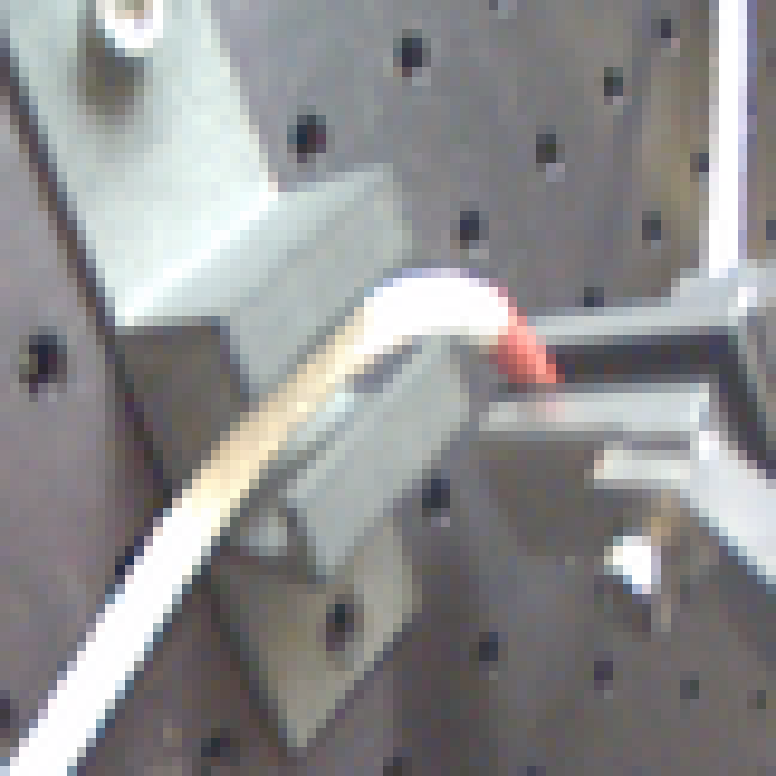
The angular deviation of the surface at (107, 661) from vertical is 68°.
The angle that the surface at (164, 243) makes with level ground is 2°.
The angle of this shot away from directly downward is 41°.
